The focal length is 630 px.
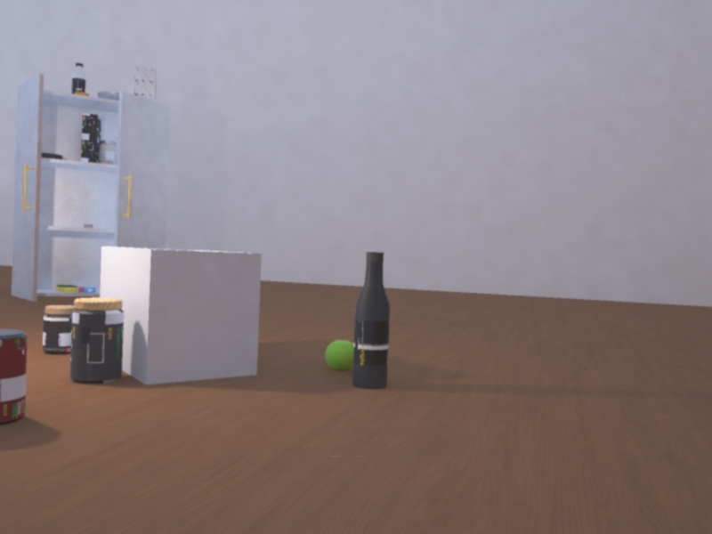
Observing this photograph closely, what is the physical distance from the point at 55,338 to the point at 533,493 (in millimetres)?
1001

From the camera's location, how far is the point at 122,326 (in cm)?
104.5

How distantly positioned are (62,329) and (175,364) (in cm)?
35.1

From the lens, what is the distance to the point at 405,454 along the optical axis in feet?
2.37

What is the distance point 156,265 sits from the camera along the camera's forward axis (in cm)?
102.5

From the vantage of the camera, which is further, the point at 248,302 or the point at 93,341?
the point at 248,302

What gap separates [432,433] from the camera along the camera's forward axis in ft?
2.65

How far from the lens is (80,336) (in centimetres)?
100.5

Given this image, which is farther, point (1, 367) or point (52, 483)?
point (1, 367)

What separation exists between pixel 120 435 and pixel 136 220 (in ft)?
6.57

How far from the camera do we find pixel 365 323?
105.9cm

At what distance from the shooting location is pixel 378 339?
105.9 centimetres

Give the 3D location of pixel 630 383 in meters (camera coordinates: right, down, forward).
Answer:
(0.529, 0.224, 1.213)

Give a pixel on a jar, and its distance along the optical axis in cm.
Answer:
(57, 329), 125.1 cm

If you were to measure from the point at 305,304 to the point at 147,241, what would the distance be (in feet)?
2.37

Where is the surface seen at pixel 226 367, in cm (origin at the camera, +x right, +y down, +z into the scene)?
(-22.7, 17.6, 110.6)

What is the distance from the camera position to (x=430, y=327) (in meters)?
2.03

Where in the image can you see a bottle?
(371, 328)

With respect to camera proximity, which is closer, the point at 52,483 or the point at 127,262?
the point at 52,483
